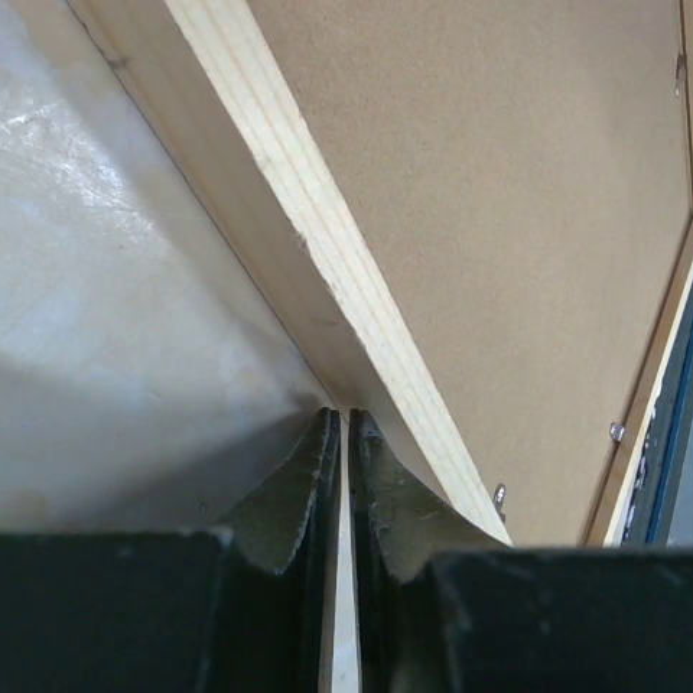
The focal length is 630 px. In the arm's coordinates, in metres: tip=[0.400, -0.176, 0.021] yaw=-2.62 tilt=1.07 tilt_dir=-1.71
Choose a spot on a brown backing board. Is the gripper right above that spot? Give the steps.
Brown backing board: at (449, 130)
Where the gripper would land: (332, 425)
Error right in the image ≈ 0.042 m
Error up in the image ≈ 0.077 m
Image right, in the arm's axes = (cos(yaw), sin(yaw)) = (cos(-2.62), sin(-2.62)) = (-0.867, -0.498)
Image up, in the arm's axes = (-sin(yaw), cos(yaw)) = (0.498, -0.867)
Move = error right · image right + error up · image up = 0.042 · (-0.867, -0.498) + 0.077 · (0.498, -0.867) = (0.002, -0.088) m
New position = tip + move = (0.400, -0.176) + (0.002, -0.088) = (0.402, -0.264) m
Length of the move = √(0.002² + (-0.088)²) = 0.088 m
Lined up (within 0.02 m)? 0.088 ≥ 0.02, so no
